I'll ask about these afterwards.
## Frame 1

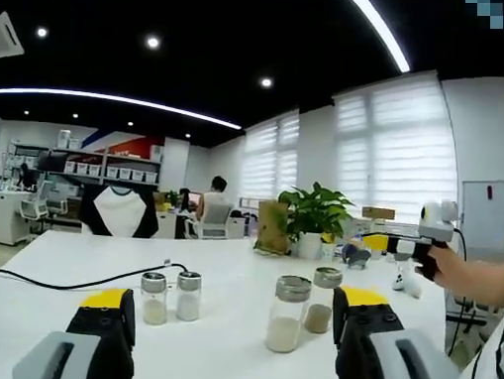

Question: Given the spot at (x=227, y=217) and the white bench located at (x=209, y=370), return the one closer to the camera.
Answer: The white bench located at (x=209, y=370)

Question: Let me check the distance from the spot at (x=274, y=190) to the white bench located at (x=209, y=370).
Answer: About 357 centimeters

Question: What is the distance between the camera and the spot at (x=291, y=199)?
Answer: About 99 centimeters

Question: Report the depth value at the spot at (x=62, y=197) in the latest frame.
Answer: About 269 centimeters

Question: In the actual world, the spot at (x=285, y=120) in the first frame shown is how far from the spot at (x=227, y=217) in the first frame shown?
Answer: About 210 centimeters

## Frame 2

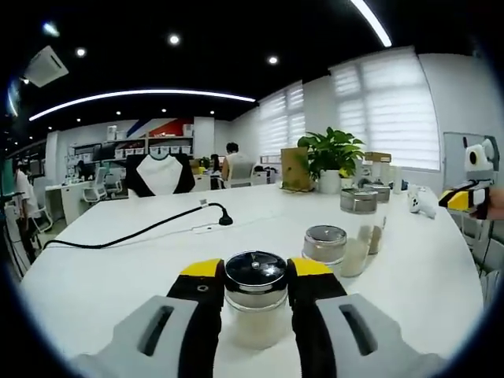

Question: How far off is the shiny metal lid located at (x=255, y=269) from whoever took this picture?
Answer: About 10 centimeters

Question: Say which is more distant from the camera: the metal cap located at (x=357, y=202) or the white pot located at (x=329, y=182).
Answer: The white pot

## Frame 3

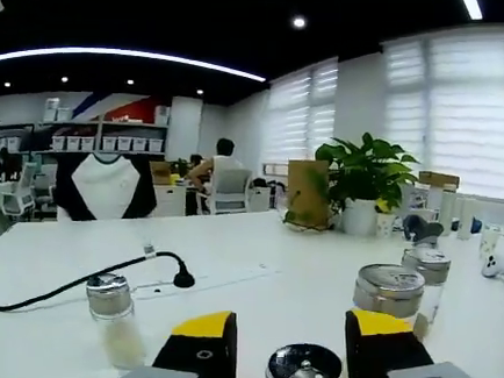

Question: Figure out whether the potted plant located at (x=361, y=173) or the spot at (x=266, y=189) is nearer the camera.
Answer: The potted plant located at (x=361, y=173)

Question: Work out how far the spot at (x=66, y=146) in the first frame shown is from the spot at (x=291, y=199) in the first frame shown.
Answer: About 513 centimeters

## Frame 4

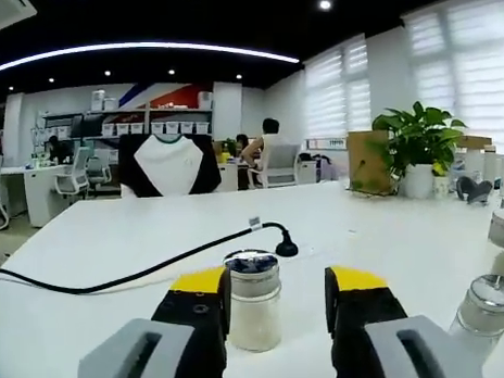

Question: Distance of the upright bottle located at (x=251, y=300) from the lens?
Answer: About 16 centimeters

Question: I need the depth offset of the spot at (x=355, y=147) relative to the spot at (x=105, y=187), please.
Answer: About -274 centimeters

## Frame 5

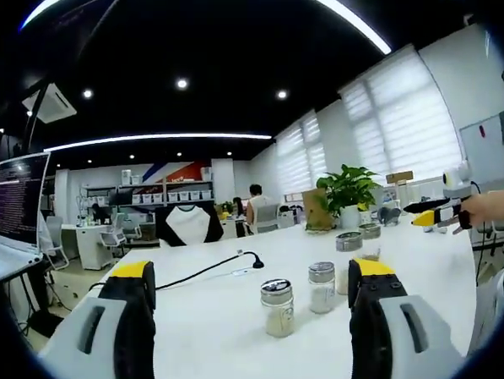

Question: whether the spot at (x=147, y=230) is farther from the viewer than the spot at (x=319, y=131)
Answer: Yes

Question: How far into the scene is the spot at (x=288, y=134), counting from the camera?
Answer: About 410 centimeters

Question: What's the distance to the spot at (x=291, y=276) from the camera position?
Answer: About 43 centimeters

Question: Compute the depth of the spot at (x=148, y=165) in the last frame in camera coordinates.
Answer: About 473 centimeters

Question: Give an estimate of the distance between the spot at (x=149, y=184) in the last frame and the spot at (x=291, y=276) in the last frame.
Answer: About 508 centimeters

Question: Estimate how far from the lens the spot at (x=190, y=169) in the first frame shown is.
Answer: About 550 centimeters

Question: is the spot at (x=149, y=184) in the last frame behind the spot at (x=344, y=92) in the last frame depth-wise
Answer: Yes

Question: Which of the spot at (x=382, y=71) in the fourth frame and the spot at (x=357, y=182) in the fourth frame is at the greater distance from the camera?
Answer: The spot at (x=382, y=71) in the fourth frame

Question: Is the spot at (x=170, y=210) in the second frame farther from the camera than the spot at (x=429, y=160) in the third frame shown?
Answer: No

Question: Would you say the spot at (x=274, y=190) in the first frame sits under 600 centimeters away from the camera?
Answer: Yes

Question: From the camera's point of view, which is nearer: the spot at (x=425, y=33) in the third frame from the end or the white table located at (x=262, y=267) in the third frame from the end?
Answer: The white table located at (x=262, y=267) in the third frame from the end

